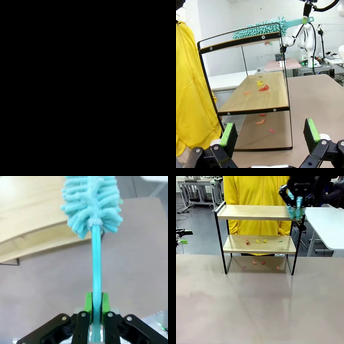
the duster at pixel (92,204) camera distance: 13.9 cm
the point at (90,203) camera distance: 13.9 cm
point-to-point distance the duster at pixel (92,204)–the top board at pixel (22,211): 16.1 cm
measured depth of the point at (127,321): 9.2 cm
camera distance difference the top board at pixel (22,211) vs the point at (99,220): 8.5 cm
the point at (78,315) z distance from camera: 10.2 cm
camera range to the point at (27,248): 40.6 cm
